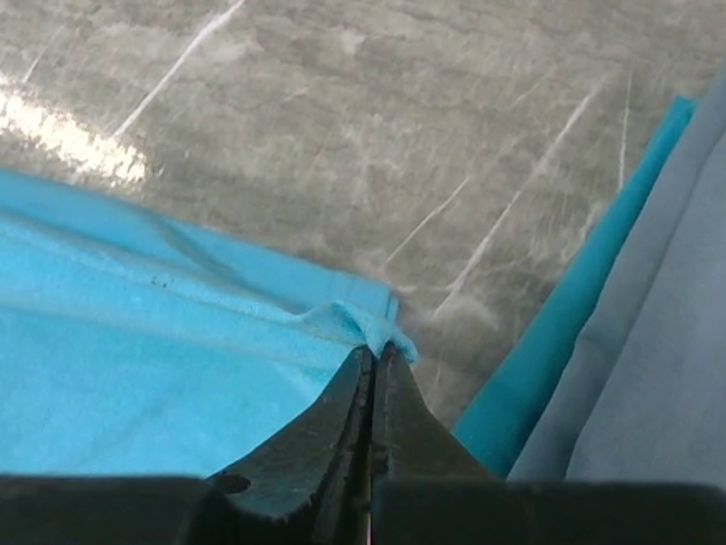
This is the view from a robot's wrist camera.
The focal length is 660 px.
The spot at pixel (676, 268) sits 0.18 m from the camera.
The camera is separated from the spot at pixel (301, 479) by 0.08 m.
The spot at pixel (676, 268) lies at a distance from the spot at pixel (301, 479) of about 0.14 m.
